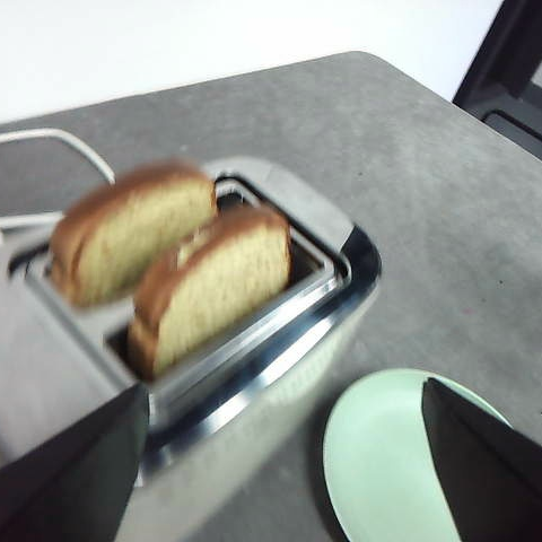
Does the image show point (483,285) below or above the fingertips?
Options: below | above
above
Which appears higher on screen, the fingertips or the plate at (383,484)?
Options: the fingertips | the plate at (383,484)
the fingertips
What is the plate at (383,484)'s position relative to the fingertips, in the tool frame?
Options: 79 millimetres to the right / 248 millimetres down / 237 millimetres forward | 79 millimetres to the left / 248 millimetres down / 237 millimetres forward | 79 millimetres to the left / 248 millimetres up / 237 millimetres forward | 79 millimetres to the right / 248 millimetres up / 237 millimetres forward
79 millimetres to the right / 248 millimetres down / 237 millimetres forward
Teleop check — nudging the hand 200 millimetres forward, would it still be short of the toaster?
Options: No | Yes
No
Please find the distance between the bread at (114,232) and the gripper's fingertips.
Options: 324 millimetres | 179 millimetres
179 millimetres
